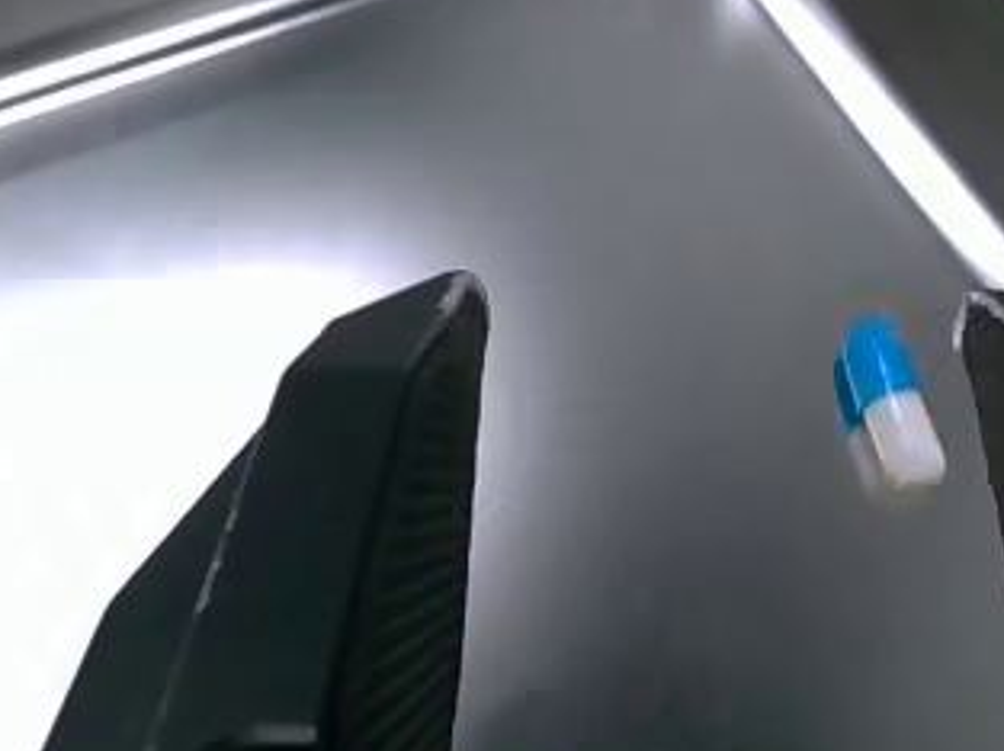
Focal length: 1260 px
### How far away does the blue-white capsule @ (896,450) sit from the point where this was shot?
15.4 cm

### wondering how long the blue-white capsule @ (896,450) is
2.2 cm

